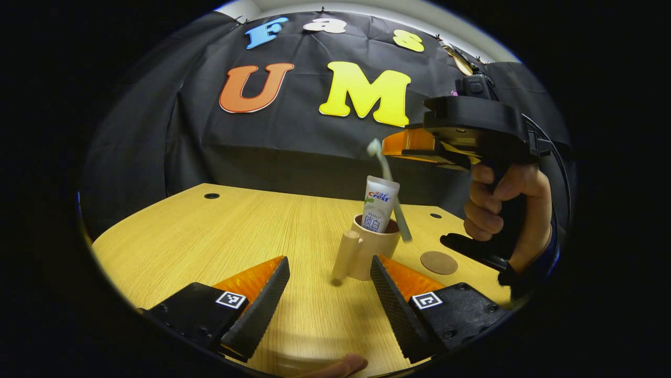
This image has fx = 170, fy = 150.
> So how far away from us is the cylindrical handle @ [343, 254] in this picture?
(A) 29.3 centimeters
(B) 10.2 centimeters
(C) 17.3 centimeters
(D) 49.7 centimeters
(C) 17.3 centimeters
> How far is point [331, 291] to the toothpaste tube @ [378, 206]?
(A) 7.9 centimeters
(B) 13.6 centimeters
(B) 13.6 centimeters
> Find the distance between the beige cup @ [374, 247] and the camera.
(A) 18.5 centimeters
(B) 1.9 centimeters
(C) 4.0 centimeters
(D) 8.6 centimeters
(A) 18.5 centimeters
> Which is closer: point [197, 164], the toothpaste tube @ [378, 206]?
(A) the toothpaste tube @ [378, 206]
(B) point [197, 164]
(A) the toothpaste tube @ [378, 206]
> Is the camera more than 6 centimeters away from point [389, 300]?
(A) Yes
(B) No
(A) Yes
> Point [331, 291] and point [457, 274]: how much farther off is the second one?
3.1 centimeters.
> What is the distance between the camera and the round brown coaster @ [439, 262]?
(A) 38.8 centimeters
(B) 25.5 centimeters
(B) 25.5 centimeters
